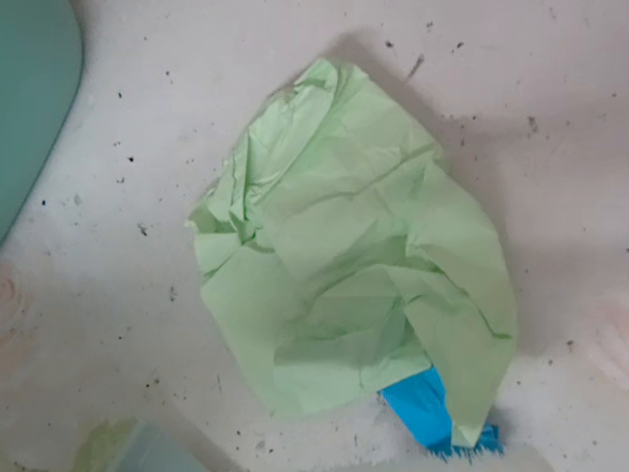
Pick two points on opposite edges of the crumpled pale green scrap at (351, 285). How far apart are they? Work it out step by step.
Actual span ≈ 10.6 cm
Edge pixels: (237, 363), (477, 200)
Span in pixels = √((477 − 237)² + (363 − 200)²) = 290 px
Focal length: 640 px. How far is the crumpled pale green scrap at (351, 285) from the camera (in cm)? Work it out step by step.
Depth = focal length × actual span / span in pixels = 640 × 10.6 / 290 = 23.4 cm
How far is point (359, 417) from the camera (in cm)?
24.0
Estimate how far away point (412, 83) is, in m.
0.242
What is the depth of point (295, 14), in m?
0.261
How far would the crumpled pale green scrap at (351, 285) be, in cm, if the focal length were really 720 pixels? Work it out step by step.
Depth = focal length × actual span / span in pixels = 720 × 10.6 / 290 = 26.3 cm
